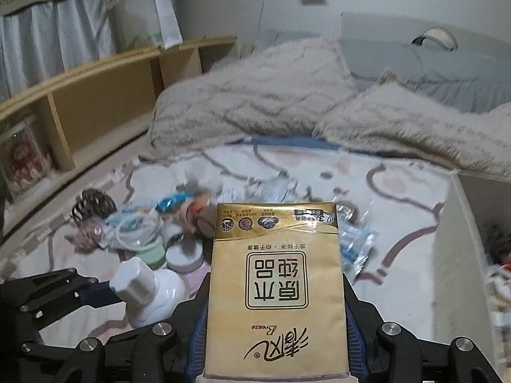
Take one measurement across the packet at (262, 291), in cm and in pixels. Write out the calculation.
Physical span ~ 5.0 cm
Edge pixels: (209, 292), (343, 290)
Span in pixels = sqrt((343 - 209)**2 + (292 - 290)**2) = 134 px
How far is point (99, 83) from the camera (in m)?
0.759
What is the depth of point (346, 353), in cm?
8.0
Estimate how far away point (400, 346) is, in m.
0.066
